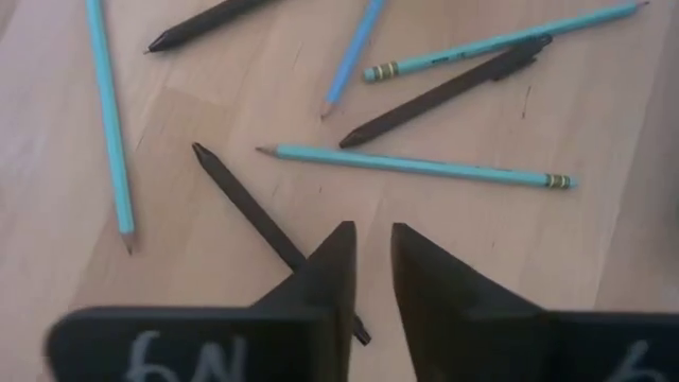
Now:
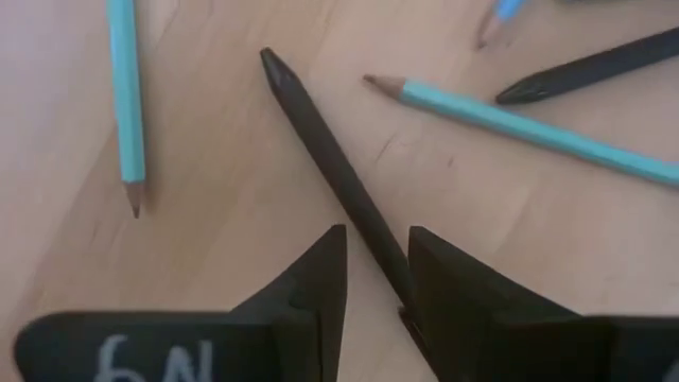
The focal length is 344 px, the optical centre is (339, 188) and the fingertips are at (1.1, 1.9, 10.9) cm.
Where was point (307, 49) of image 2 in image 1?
[220, 138]
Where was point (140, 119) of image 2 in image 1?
[128, 195]
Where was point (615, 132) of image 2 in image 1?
[421, 151]
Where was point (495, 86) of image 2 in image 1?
[338, 137]
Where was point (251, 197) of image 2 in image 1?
[200, 234]
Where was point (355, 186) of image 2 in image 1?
[264, 217]
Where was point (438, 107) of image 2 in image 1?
[303, 157]
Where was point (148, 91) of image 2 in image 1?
[131, 179]
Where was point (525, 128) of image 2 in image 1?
[361, 160]
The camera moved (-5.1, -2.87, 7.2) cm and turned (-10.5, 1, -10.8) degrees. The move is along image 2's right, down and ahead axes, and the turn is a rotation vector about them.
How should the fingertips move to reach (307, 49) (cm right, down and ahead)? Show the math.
Match in image 1: (220, 138)
Lens distortion: small
With the camera's turn undone = (220, 138) rotated by (10.5, -1, 10.8) degrees = (225, 47)
Parallax in x = 225 - 307 = -82 px
Pixels from centre = 225 - 339 = -114 px
Depth = (focal length * move right - pixels from centre * move ahead) / parallax = (344 * (-5.1) - (-114) * 7.2) / (-82) = (-1754.4 - (-820.8)) / (-82) = -933.6 / (-82) = 11.4 cm
Right of the camera = (x - centre x) * depth / focal length = (307 - 339) * 11.4 / 344 = -1.1 cm
Down from the camera = (y - centre y) * depth / focal length = (49 - 188) * 11.4 / 344 = -4.6 cm
Offset = (right, down, depth) - fingertips = (-1.1, -4.6, 11.4) - (1.1, 1.9, 10.9) = (-2.2, -6.5, 0.5) cm
If I closed now, would that point be between the fingertips? no
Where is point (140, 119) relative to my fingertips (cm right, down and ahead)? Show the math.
Match in image 1: (128, 195)
Lens distortion: small
With the camera's turn undone = (128, 195) rotated by (10.5, -1, 10.8) degrees = (123, 90)
Parallax in y = 90 - 119 = -29 px
Pixels from centre = 90 - 188 = -98 px
Depth = (focal length * move down - pixels from centre * move ahead) / parallax = (344 * (-2.87) - (-98) * 7.2) / (-29) = (-987.28 - (-705.6)) / (-29) = -281.68 / (-29) = 9.7 cm
Right of the camera = (x - centre x) * depth / focal length = (140 - 339) * 9.7 / 344 = -5.6 cm
Down from the camera = (y - centre y) * depth / focal length = (119 - 188) * 9.7 / 344 = -1.9 cm
Offset = (right, down, depth) - fingertips = (-5.6, -1.9, 9.7) - (1.1, 1.9, 10.9) = (-6.7, -3.8, -1.2) cm
If I closed now, would that point be between the fingertips? no
